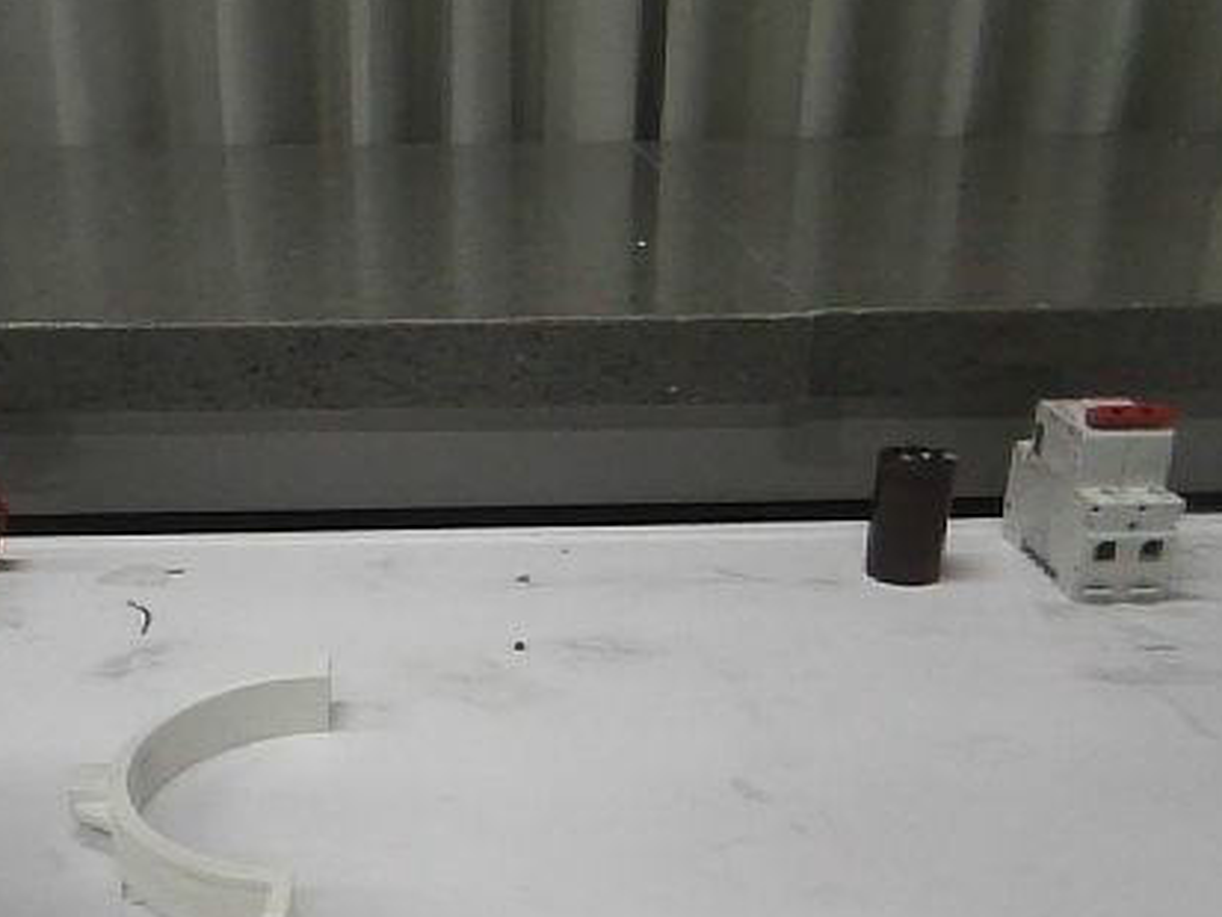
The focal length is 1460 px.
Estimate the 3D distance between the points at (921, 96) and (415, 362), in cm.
83.3
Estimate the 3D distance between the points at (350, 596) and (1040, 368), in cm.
31.3
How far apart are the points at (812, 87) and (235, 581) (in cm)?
83.0
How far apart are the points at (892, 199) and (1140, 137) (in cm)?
20.9
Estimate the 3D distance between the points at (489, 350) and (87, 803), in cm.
28.9
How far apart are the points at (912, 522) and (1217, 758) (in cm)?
15.3
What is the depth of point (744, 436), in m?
0.653
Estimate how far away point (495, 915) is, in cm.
39.7
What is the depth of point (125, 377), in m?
0.624
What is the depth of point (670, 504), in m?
0.665
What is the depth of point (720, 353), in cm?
61.8
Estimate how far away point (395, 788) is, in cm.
46.0
